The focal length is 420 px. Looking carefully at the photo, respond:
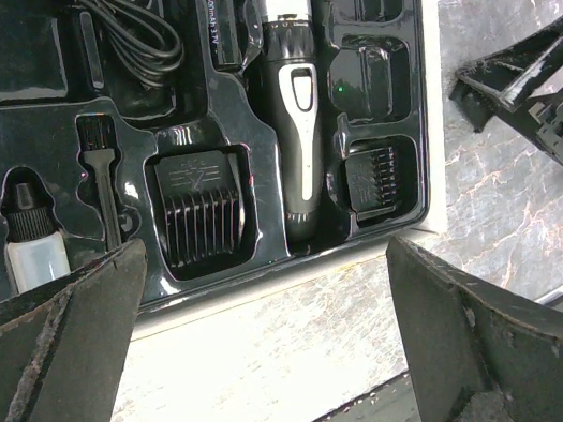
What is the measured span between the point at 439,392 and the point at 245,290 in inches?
4.80

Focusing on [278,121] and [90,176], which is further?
[278,121]

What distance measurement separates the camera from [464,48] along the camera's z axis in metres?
0.372

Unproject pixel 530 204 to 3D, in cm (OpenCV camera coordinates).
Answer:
(27.0, -0.8, 45.8)

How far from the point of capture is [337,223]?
25.5cm

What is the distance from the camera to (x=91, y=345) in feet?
0.341

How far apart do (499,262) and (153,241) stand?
37.8 cm

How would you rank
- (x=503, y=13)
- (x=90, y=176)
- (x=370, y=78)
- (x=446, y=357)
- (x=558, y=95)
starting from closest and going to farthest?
1. (x=446, y=357)
2. (x=90, y=176)
3. (x=370, y=78)
4. (x=558, y=95)
5. (x=503, y=13)

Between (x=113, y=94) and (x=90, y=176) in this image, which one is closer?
(x=90, y=176)

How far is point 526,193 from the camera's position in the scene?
0.452 metres

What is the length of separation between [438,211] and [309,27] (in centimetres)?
14.8

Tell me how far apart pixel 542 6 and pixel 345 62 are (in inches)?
12.40

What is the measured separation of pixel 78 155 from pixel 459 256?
0.348 metres

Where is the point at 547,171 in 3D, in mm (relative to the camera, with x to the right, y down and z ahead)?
(297, -44, 471)

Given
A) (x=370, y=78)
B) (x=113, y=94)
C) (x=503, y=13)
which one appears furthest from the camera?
(x=503, y=13)

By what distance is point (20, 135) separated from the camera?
15.6cm

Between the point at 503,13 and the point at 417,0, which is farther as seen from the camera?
the point at 503,13

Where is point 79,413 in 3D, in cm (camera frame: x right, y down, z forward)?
(-4.7, 4.8, 9.8)

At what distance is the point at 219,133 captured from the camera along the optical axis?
0.204 meters

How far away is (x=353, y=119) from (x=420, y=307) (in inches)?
6.14

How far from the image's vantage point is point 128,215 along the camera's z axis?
0.182m

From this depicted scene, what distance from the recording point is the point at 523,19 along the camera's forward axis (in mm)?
416

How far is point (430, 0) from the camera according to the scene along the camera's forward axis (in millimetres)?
258
